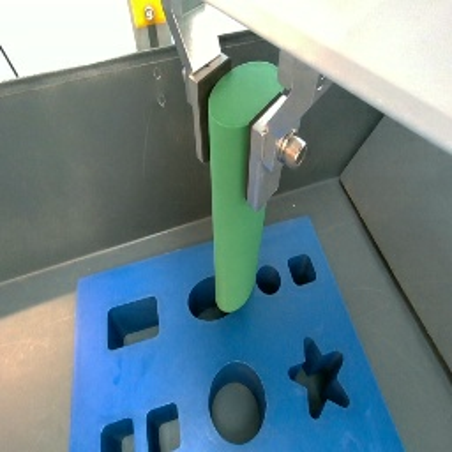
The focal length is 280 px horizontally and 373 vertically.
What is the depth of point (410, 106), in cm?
6.2
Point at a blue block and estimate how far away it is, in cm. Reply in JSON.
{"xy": [297, 320], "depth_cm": 23.7}
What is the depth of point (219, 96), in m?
0.124
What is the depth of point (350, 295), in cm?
30.2
